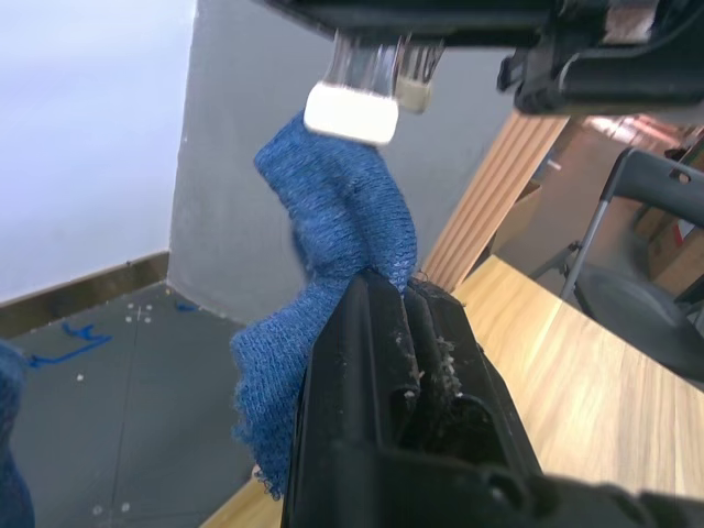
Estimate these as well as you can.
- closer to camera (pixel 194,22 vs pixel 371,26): pixel 371,26
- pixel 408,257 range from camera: 4.0 in
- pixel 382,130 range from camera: 4.2 in
